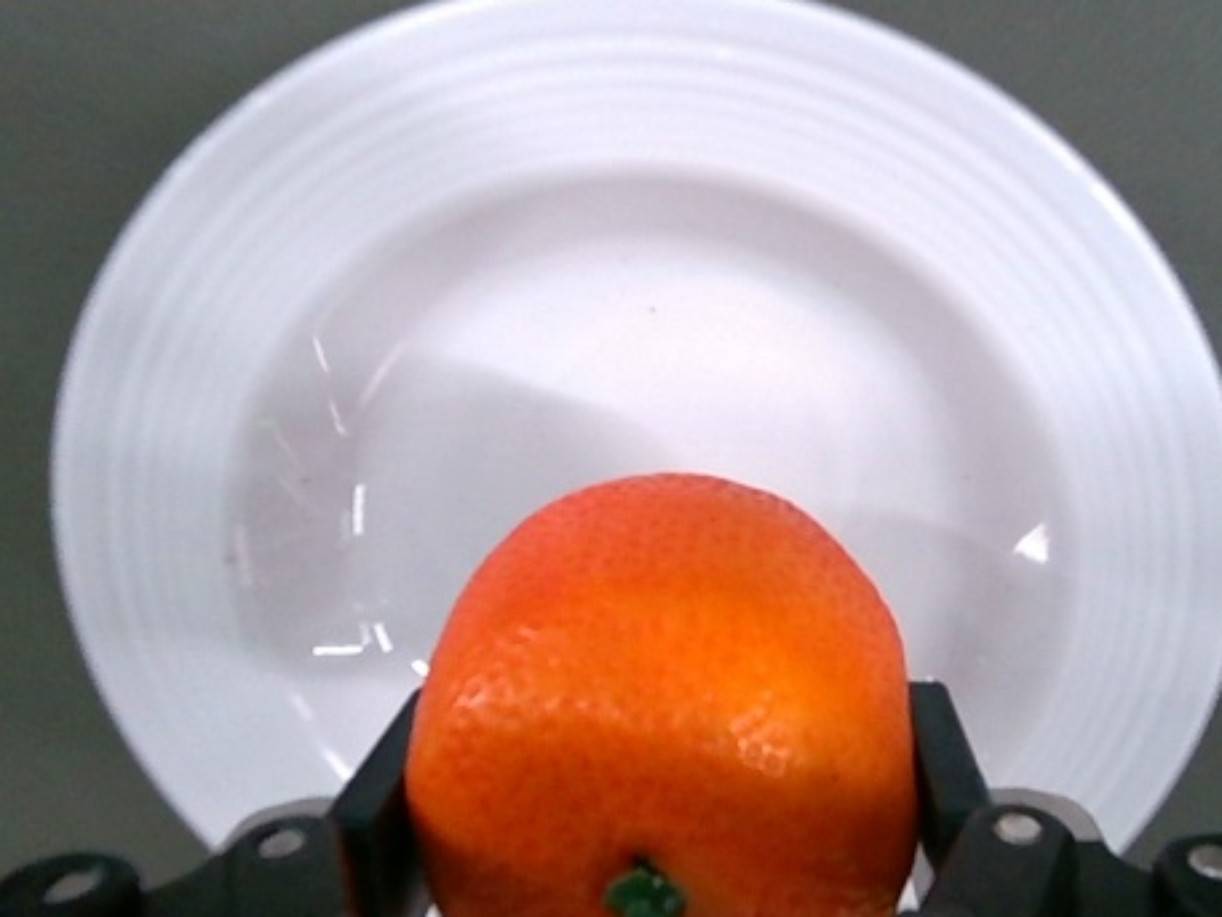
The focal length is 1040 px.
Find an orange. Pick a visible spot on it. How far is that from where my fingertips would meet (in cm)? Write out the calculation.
Where the fingertips would meet: at (683, 774), depth ≈ 16.4 cm
Orange: at (661, 752), depth ≈ 11.4 cm
Ahead = object depth - fingertip depth = 11.4 - 16.4 = -5.0 cm
Right of the fingertips ≈ 0.1 cm
Down from the fingertips ≈ -2.2 cm
Total distance = sqrt(ahead^2 + right^2 + down^2) = sqrt((-5.0)^2 + 0.1^2 + (-2.2)^2) = 5.5 cm
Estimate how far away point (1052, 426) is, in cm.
19.4
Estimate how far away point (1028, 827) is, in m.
0.11
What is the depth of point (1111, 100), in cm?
19.5
